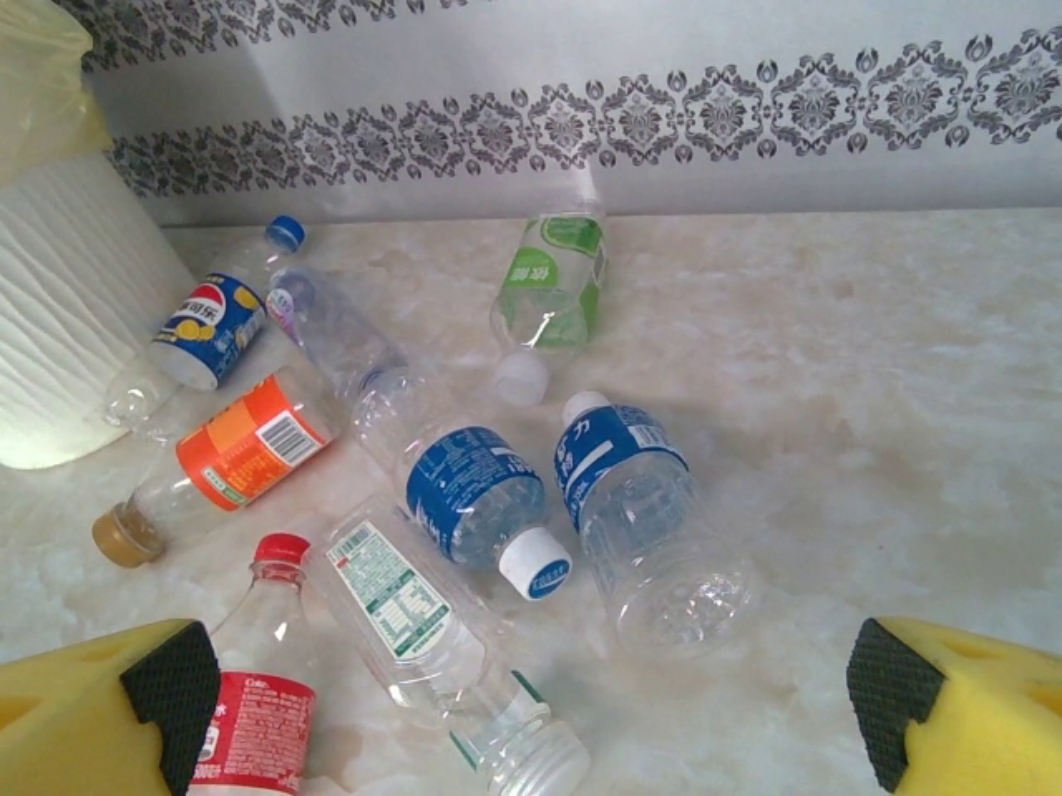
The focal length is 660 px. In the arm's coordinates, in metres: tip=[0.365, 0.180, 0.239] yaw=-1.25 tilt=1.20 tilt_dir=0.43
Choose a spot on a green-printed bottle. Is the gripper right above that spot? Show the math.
Green-printed bottle: pixel (543, 314)
Where the gripper would land: below the picture
Error right in the picture: about -0.040 m
Error up in the picture: about 0.283 m
Picture right, in the arm's axes = (cos(yaw), sin(yaw)) = (cos(-1.25), sin(-1.25)) = (0.315, -0.949)
Picture up, in the arm's axes = (-sin(yaw), cos(yaw)) = (0.949, 0.315)
Move = error right * picture right + error up * picture up = -0.040 * (0.315, -0.949) + 0.283 * (0.949, 0.315) = (0.256, 0.127) m
New position = tip + move = (0.365, 0.180) + (0.256, 0.127) = (0.621, 0.307) m
Length of the move = sqrt(0.256^2 + 0.127^2) = 0.286 m
Lined up (within 0.02 m)? 0.286 >= 0.02, so no
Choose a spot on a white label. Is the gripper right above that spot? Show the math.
White label: pixel (407, 612)
Where the gripper would land: below the picture
Error right in the picture: about -0.104 m
Error up in the picture: about 0.090 m
Picture right, in the arm's axes = (cos(yaw), sin(yaw)) = (cos(-1.25), sin(-1.25)) = (0.315, -0.949)
Picture up, in the arm's axes = (-sin(yaw), cos(yaw)) = (0.949, 0.315)
Move = error right * picture right + error up * picture up = -0.104 * (0.315, -0.949) + 0.090 * (0.949, 0.315) = (0.053, 0.127) m
New position = tip + move = (0.365, 0.180) + (0.053, 0.127) = (0.418, 0.307) m
Length of the move = sqrt(0.053^2 + 0.127^2) = 0.138 m
Lined up (within 0.02 m)? 0.138 >= 0.02, so no
